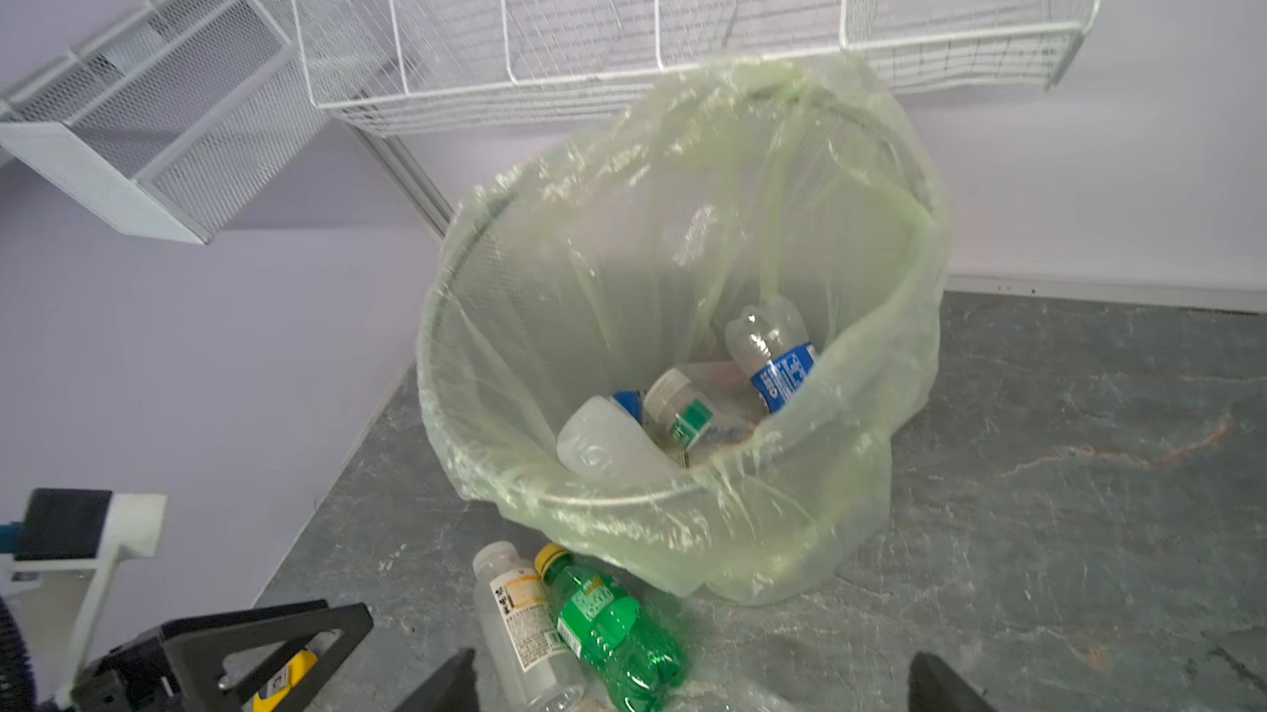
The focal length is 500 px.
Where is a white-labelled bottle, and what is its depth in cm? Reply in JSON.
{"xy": [537, 667], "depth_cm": 39.2}
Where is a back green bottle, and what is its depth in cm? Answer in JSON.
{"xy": [606, 630], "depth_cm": 38.9}
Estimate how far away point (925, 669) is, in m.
0.09
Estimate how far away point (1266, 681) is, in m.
0.32
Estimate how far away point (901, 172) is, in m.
0.23
